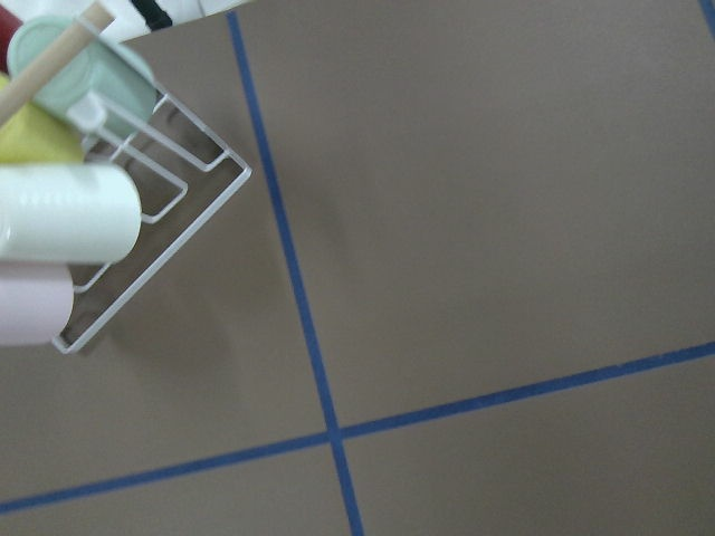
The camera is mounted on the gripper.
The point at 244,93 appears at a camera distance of 45.0cm.
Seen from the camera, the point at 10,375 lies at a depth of 44.1cm.
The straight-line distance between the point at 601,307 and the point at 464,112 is 19.2cm.
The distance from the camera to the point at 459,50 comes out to 43.8cm.
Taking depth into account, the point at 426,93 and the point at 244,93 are 15.7cm apart.
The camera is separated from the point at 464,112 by 43.2cm.
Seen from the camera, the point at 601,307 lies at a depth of 40.7cm.
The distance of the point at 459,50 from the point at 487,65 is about 2.7cm.
